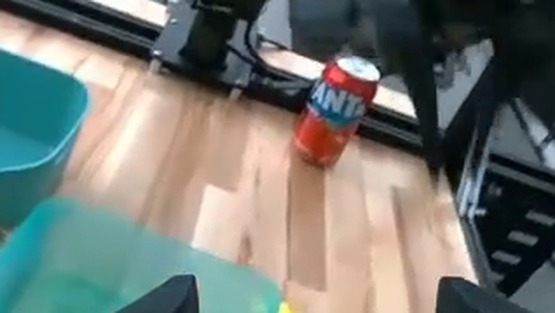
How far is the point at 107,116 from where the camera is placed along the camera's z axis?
615 millimetres

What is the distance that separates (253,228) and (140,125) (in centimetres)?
18.0

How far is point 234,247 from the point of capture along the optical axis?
1.720 ft

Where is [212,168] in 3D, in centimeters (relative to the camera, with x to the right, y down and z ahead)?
(-7.1, 1.4, 60.9)

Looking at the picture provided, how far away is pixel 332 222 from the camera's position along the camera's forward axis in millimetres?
607

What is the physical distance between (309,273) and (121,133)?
248 mm

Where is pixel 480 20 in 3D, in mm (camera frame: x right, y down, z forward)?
(103, -69, 295)

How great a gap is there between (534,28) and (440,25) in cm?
4.6

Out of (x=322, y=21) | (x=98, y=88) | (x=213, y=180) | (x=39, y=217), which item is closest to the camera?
(x=322, y=21)

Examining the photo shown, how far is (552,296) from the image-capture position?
7.130ft

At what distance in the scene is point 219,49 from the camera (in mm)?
725

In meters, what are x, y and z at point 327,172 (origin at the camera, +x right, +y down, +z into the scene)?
(0.059, 0.020, 0.682)

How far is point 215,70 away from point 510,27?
0.488m

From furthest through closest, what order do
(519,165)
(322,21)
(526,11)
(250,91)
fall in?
(519,165) > (250,91) > (322,21) > (526,11)

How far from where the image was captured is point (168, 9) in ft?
2.742

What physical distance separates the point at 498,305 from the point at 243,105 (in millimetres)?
656

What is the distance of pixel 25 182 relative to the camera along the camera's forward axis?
16.19 inches

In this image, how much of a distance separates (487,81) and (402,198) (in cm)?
18.8

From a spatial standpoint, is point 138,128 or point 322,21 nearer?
point 322,21

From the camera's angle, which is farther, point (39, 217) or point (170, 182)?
point (170, 182)

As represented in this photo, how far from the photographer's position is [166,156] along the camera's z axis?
598mm

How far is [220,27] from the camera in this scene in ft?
2.338

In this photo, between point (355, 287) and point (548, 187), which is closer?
point (355, 287)
